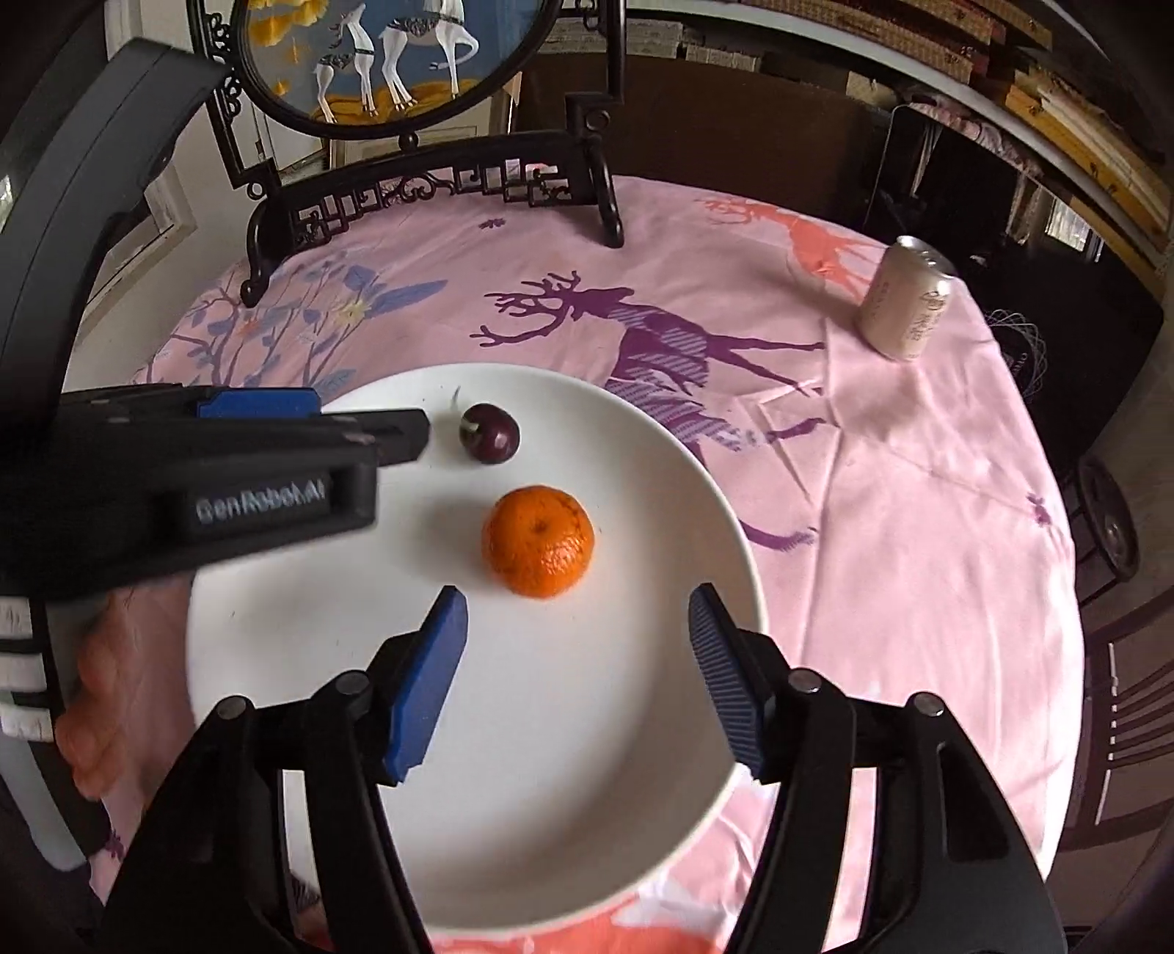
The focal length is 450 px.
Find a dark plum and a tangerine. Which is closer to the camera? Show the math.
Dark plum: at (491, 439), depth ≈ 20.8 cm
Tangerine: at (536, 534), depth ≈ 16.8 cm
Comparison: 16.8 < 20.8
Closer: tangerine
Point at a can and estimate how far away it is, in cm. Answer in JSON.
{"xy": [902, 306], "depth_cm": 25.2}
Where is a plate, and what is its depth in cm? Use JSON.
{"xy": [577, 763], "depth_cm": 15.1}
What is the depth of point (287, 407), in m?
0.15
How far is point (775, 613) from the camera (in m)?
0.19
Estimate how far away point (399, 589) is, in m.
0.19
